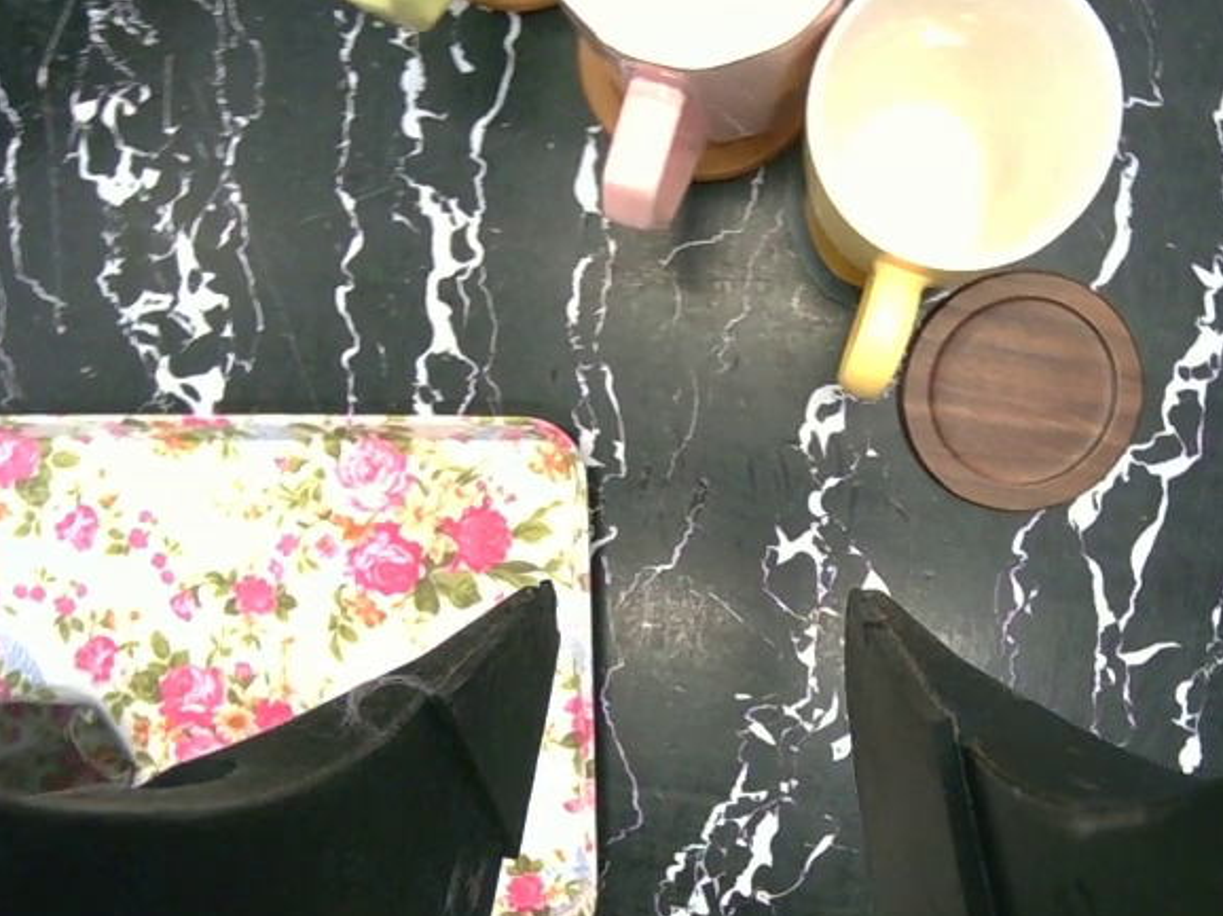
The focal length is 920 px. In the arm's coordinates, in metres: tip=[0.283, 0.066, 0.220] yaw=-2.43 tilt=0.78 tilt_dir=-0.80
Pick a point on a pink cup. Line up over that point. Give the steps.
Pink cup: pixel (705, 45)
Where the gripper would land: (749, 493)
Offset right in the picture ~ -0.005 m
Offset up in the picture ~ 0.122 m
Picture right, in the arm's axes = (cos(yaw), sin(yaw)) = (cos(-2.43), sin(-2.43)) = (-0.757, -0.653)
Picture up, in the arm's axes = (-sin(yaw), cos(yaw)) = (0.653, -0.757)
Move = offset right * picture right + offset up * picture up = -0.005 * (-0.757, -0.653) + 0.122 * (0.653, -0.757) = (0.083, -0.089) m
Goal = tip + move = (0.283, 0.066) + (0.083, -0.089) = (0.366, -0.023) m
Distance to move = sqrt(0.083**2 + (-0.089)**2) = 0.122 m
Lined up to begin with (within 0.02 m)? 0.122 >= 0.02, so no
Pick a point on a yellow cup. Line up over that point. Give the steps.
Yellow cup: pixel (961, 138)
Where the gripper would land: (749, 493)
Offset right in the picture ~ 0.078 m
Offset up in the picture ~ 0.128 m
Picture right, in the arm's axes = (cos(yaw), sin(yaw)) = (cos(-2.43), sin(-2.43)) = (-0.757, -0.653)
Picture up, in the arm's axes = (-sin(yaw), cos(yaw)) = (0.653, -0.757)
Move = offset right * picture right + offset up * picture up = 0.078 * (-0.757, -0.653) + 0.128 * (0.653, -0.757) = (0.025, -0.148) m
Goal = tip + move = (0.283, 0.066) + (0.025, -0.148) = (0.308, -0.082) m
Distance to move = sqrt(0.025**2 + (-0.148)**2) = 0.150 m
Lined up to begin with (within 0.02 m)? 0.150 >= 0.02, so no
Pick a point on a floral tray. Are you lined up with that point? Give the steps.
Floral tray: pixel (183, 572)
Where the gripper would land: (749, 493)
Offset right in the picture ~ -0.227 m
Offset up in the picture ~ -0.030 m
Picture right, in the arm's axes = (cos(yaw), sin(yaw)) = (cos(-2.43), sin(-2.43)) = (-0.757, -0.653)
Picture up, in the arm's axes = (-sin(yaw), cos(yaw)) = (0.653, -0.757)
Move = offset right * picture right + offset up * picture up = -0.227 * (-0.757, -0.653) + (-0.030) * (0.653, -0.757) = (0.152, 0.171) m
Goal = tip + move = (0.283, 0.066) + (0.152, 0.171) = (0.435, 0.237) m
Distance to move = sqrt(0.152**2 + 0.171**2) = 0.229 m
Lined up (within 0.02 m)? 0.229 >= 0.02, so no
